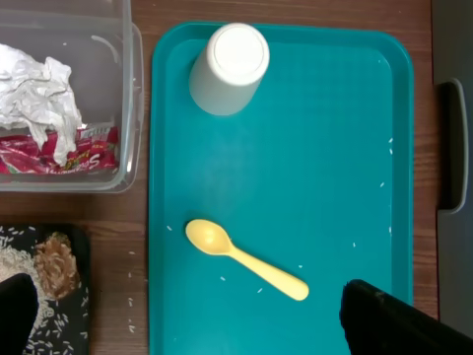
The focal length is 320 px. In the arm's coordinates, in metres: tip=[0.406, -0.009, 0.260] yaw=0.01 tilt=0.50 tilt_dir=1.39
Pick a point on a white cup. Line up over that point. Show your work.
White cup: at (230, 68)
Going straight down, the gripper lands at: (165, 216)
Offset right in the picture ≈ 0.052 m
Offset up in the picture ≈ 0.136 m
Picture right, in the arm's axes = (cos(yaw), sin(yaw)) = (cos(0.01), sin(0.01)) = (1.000, 0.010)
Picture up, in the arm's axes = (-sin(yaw), cos(yaw)) = (-0.010, 1.000)
Move = offset right · picture right + offset up · picture up = 0.052 · (1.000, 0.010) + 0.136 · (-0.010, 1.000) = (0.051, 0.137) m
Goal = tip + move = (0.406, -0.009) + (0.051, 0.137) = (0.457, 0.128) m
Distance to move = √(0.051² + 0.137²) = 0.146 m
Lined up to begin with (within 0.02 m)? 0.146 ≥ 0.02, so no
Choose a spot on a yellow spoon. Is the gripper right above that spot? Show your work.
Yellow spoon: at (207, 236)
Going straight down, the gripper lands at: (165, 216)
Offset right in the picture ≈ 0.046 m
Offset up in the picture ≈ -0.020 m
Picture right, in the arm's axes = (cos(yaw), sin(yaw)) = (cos(0.01), sin(0.01)) = (1.000, 0.010)
Picture up, in the arm's axes = (-sin(yaw), cos(yaw)) = (-0.010, 1.000)
Move = offset right · picture right + offset up · picture up = 0.046 · (1.000, 0.010) + (-0.020) · (-0.010, 1.000) = (0.046, -0.020) m
Goal = tip + move = (0.406, -0.009) + (0.046, -0.020) = (0.452, -0.029) m
Distance to move = √(0.046² + (-0.020)²) = 0.050 m
Lined up (within 0.02 m)? 0.050 ≥ 0.02, so no
